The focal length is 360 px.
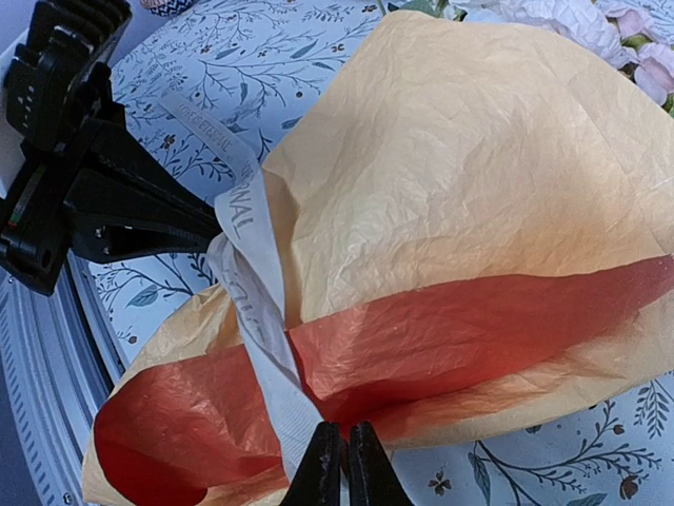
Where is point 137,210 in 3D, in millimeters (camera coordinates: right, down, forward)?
(-84, -17, 134)

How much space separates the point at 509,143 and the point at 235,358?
11.6 cm

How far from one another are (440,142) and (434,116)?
0.011 meters

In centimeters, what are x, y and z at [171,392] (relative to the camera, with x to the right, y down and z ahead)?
(-5.6, 4.8, 10.5)

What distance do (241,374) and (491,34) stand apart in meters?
0.155

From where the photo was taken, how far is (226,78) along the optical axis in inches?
12.92

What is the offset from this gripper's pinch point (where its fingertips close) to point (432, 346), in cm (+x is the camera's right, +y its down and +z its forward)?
(2.5, -2.5, 0.4)

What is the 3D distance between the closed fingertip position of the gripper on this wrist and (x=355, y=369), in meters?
0.019

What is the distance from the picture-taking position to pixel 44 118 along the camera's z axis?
0.240 feet

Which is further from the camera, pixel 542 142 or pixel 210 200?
pixel 210 200

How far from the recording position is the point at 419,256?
0.114 m

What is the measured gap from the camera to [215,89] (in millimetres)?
325

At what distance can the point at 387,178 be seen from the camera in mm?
117

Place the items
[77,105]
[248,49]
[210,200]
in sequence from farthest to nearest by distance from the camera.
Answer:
1. [248,49]
2. [210,200]
3. [77,105]

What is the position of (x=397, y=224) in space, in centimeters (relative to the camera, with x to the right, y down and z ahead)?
(1.9, -0.8, 11.4)

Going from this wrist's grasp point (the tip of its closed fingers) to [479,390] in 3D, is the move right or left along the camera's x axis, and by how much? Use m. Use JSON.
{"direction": "right", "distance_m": 0.044}

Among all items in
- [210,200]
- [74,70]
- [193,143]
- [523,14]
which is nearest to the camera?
[74,70]

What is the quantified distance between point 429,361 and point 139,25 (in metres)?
0.701

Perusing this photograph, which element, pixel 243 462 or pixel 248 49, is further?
pixel 248 49

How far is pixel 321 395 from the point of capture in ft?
0.326

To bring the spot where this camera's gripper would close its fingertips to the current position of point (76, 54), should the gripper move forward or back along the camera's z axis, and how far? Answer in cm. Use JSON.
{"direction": "back", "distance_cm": 3.2}

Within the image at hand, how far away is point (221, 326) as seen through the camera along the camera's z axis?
5.58 inches

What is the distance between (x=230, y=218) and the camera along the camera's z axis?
0.139 metres

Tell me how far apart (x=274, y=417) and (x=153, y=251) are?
4.36 inches

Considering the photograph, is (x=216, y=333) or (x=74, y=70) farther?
(x=216, y=333)

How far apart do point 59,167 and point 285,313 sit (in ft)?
0.371

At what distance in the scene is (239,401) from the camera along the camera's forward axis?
0.356 feet
